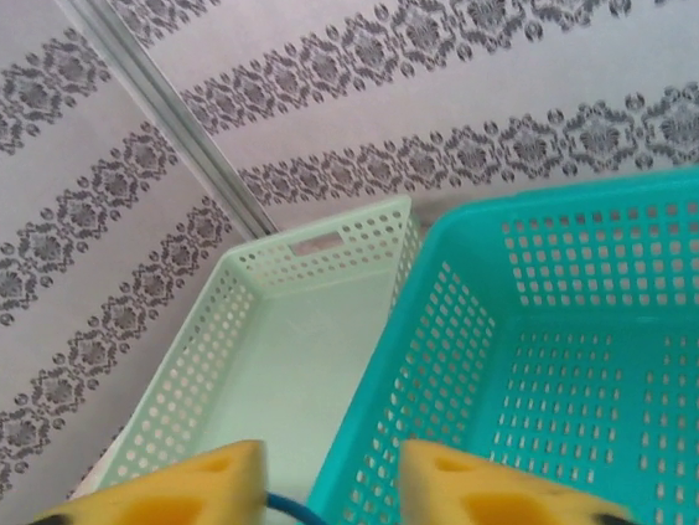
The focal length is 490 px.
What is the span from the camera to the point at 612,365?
1.130ft

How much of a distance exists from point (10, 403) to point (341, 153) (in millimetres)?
490

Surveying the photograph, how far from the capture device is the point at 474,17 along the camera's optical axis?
1.327ft

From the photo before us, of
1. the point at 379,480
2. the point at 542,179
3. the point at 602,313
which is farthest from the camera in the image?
the point at 542,179

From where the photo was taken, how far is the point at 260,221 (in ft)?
2.566

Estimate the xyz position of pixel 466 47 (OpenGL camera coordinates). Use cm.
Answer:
(10.0, 18.4, -42.6)

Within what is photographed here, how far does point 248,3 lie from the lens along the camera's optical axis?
501 mm

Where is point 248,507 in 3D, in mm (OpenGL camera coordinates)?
(-16, -38, -74)

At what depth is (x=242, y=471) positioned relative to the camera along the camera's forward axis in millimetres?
75

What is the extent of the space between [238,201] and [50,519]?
0.721 m

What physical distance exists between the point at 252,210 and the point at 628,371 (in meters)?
0.576

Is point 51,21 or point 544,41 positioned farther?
point 51,21

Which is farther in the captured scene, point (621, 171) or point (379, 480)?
point (621, 171)

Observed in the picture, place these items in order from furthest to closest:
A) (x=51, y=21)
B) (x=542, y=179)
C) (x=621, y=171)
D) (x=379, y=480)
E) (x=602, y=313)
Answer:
(x=51, y=21) → (x=542, y=179) → (x=621, y=171) → (x=602, y=313) → (x=379, y=480)

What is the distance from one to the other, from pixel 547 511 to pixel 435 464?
0.019 m

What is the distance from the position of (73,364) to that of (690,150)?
2.257ft

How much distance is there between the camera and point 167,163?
0.691 metres

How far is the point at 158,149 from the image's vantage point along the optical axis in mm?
679

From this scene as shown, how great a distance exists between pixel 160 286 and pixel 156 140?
0.670 ft

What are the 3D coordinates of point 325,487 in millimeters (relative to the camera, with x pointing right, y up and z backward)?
(-13, -124, -263)

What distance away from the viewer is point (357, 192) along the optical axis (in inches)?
24.99

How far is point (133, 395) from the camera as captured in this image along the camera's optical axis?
657mm
